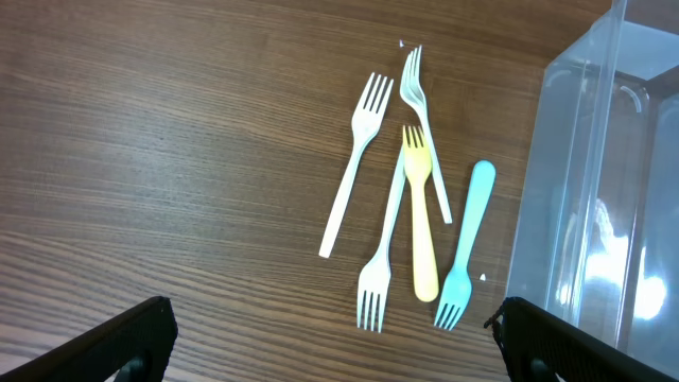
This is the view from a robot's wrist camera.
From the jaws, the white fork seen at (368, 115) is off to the right as seen in the photo.
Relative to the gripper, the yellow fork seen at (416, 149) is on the right.
